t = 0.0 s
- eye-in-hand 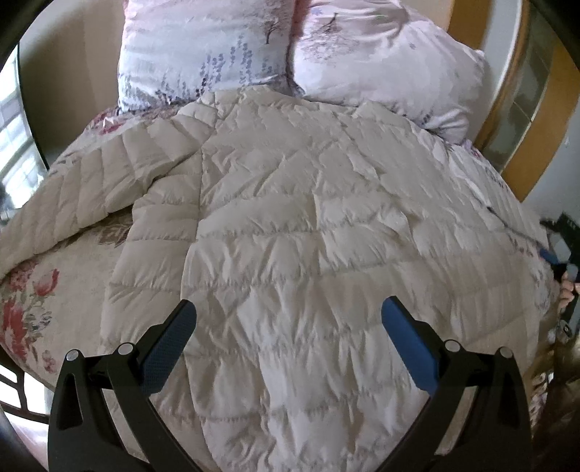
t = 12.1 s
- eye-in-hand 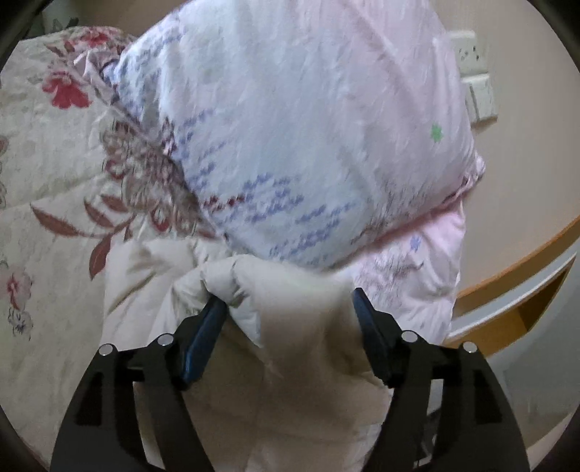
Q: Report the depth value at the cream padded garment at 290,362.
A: 5 inches
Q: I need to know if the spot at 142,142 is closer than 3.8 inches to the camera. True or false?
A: false
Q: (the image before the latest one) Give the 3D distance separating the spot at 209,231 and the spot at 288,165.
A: 5 inches
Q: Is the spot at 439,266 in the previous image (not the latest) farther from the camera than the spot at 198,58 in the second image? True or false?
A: true
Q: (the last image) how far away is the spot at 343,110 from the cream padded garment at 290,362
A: 8 inches
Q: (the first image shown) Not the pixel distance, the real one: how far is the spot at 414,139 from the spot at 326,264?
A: 15 inches
